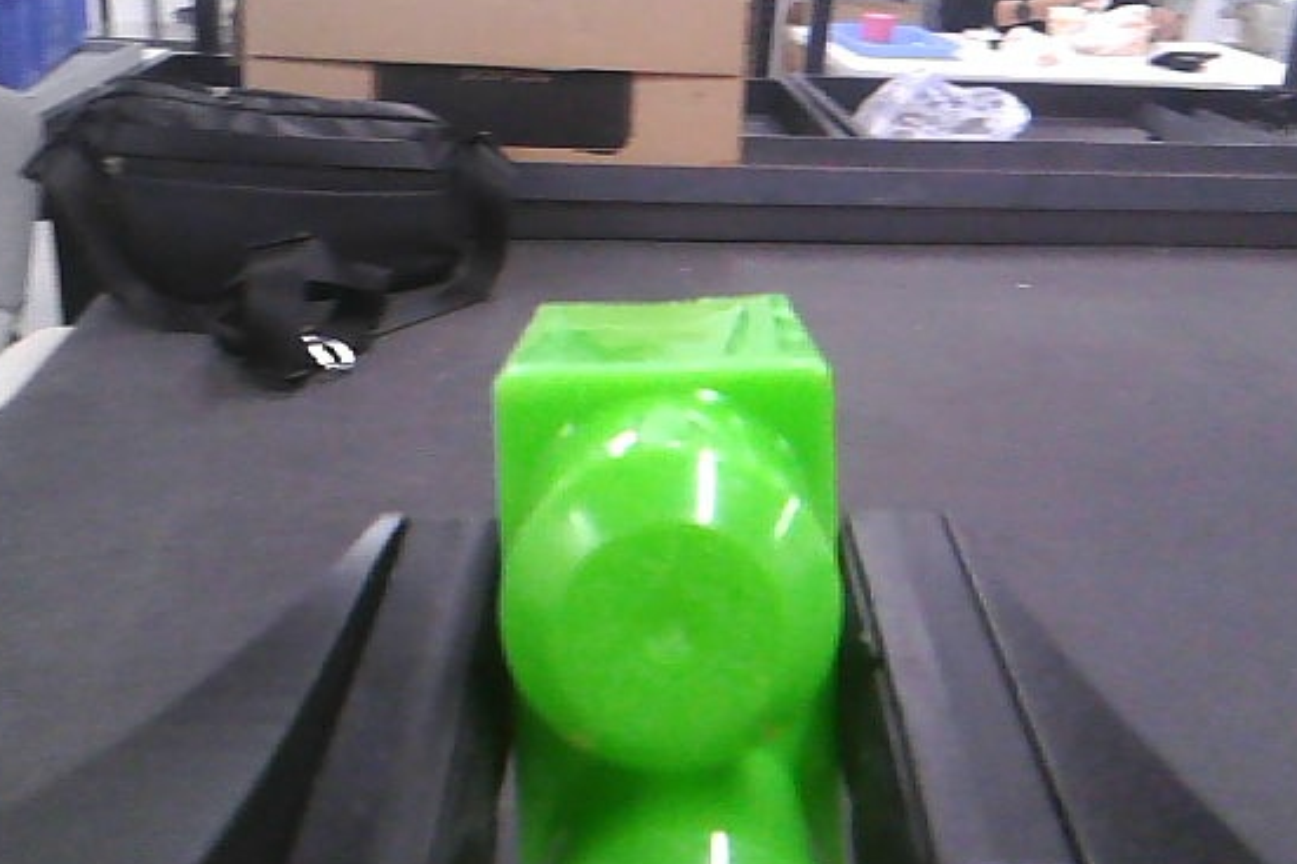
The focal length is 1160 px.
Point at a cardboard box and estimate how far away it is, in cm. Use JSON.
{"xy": [610, 34], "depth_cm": 104.1}
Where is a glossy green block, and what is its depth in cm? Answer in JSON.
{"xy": [667, 464], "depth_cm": 9.2}
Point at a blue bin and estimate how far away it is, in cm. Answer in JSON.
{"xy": [8, 15], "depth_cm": 146.1}
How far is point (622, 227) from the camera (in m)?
1.083
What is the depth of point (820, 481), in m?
0.098
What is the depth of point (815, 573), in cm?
9.1
